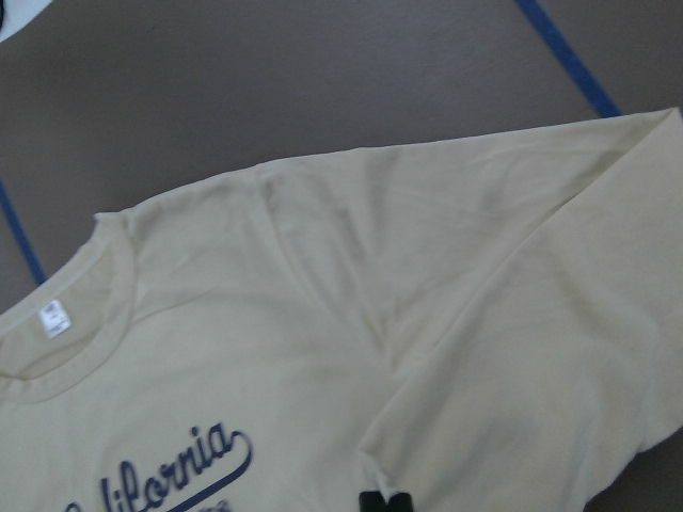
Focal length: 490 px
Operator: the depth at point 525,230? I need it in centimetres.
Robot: 29.2 centimetres
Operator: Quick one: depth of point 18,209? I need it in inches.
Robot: 15.6 inches
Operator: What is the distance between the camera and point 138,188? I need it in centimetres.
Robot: 36.7 centimetres
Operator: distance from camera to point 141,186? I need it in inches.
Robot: 14.4 inches
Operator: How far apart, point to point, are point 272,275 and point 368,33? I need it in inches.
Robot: 6.7 inches
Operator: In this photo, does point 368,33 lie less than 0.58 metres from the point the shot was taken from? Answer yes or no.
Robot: Yes
